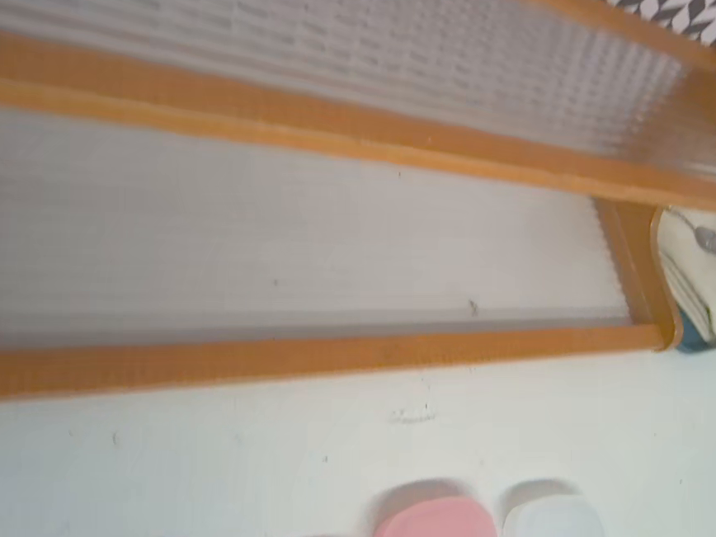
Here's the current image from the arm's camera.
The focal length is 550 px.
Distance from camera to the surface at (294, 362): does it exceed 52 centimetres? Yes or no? No
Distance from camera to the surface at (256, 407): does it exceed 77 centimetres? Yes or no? No
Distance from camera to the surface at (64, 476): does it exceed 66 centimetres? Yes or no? No
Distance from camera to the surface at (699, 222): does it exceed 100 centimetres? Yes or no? No
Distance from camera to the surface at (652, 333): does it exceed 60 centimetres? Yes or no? No
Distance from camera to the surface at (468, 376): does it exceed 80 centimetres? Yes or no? No
